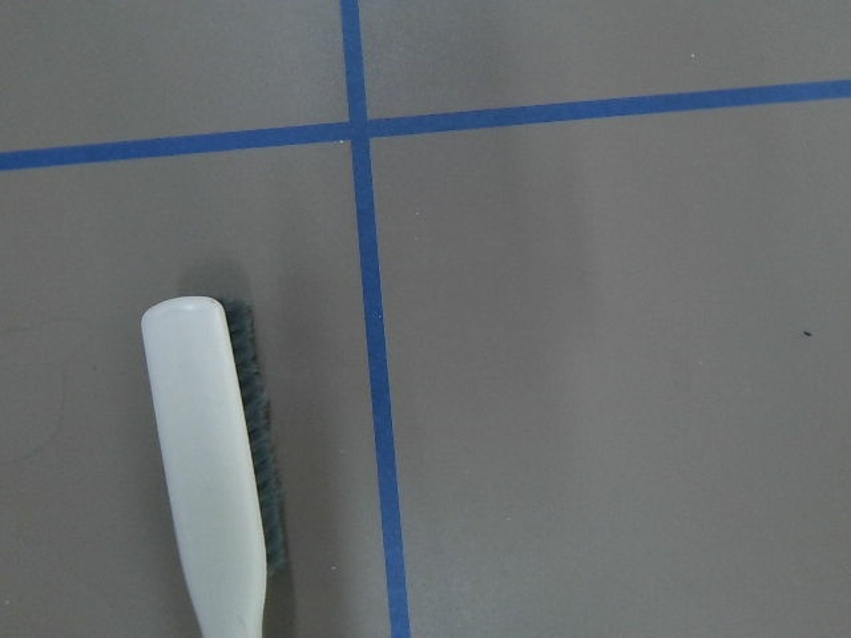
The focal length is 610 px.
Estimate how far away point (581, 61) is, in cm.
33.6
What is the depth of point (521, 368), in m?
0.329
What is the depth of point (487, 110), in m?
0.334
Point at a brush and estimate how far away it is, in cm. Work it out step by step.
Position in the image: (210, 406)
Edge pixels: (165, 476), (272, 459)
Apparent size = √((272 − 165)² + (476 − 459)²) = 108 px
Physical size ≈ 5.6 cm
Distance from the camera = focal length × physical size / apparent size = 610 × 5.6 / 108 = 31.6 cm
